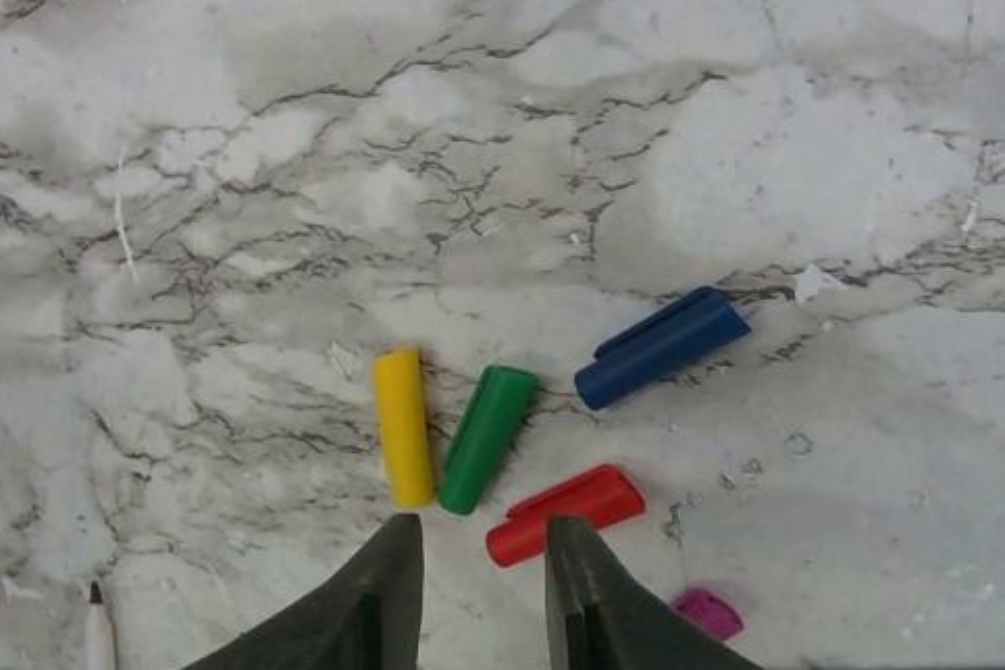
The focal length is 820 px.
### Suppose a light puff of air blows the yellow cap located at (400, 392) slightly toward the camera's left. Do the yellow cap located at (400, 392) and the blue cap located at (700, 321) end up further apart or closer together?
further apart

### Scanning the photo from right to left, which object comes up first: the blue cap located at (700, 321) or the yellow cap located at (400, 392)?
the blue cap

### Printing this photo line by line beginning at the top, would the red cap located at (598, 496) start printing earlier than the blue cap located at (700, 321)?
no

